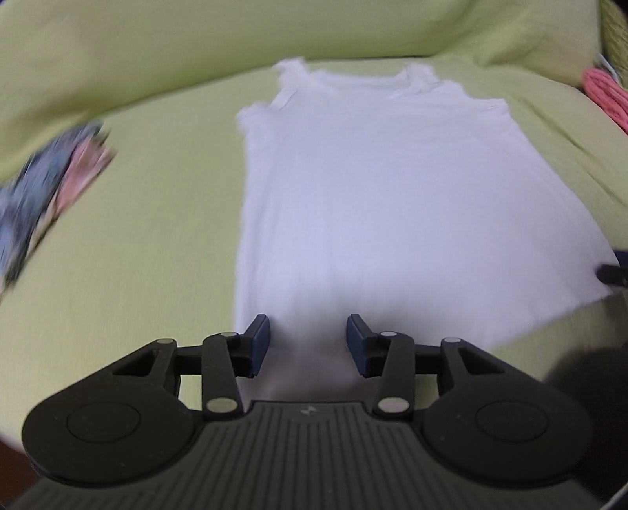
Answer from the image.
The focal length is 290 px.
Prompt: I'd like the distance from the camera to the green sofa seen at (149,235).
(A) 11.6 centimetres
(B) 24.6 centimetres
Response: (B) 24.6 centimetres

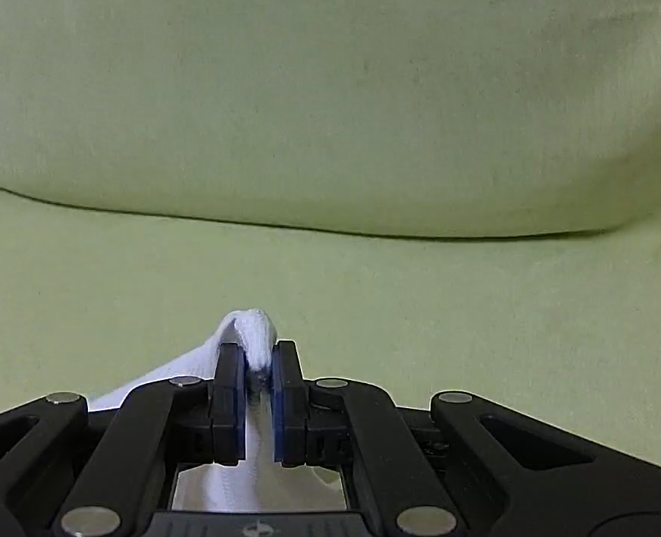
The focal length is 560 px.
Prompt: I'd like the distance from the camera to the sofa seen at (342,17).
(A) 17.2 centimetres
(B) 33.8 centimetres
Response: (B) 33.8 centimetres

